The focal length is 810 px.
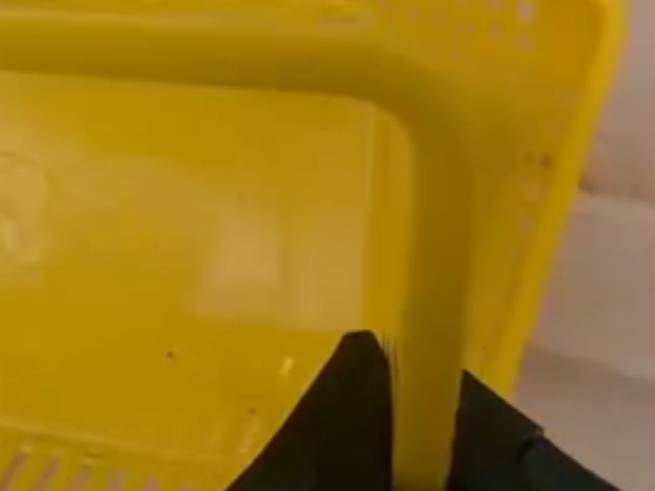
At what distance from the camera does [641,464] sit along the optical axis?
0.21 meters

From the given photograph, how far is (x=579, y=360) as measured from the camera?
8.34 inches

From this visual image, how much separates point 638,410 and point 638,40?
3.70 inches

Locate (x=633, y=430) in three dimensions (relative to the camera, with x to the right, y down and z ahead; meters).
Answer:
(0.079, 0.048, 0.210)

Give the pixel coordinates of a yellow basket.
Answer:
[21, 246]

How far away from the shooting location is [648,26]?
0.656 ft

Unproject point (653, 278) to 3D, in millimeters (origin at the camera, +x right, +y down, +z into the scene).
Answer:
(83, 8, 205)

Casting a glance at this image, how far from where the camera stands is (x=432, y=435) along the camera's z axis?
0.244 feet

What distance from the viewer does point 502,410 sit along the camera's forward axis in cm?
8.1

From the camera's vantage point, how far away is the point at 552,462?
6.9cm

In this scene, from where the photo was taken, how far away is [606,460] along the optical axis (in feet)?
0.70

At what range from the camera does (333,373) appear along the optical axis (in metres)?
0.09
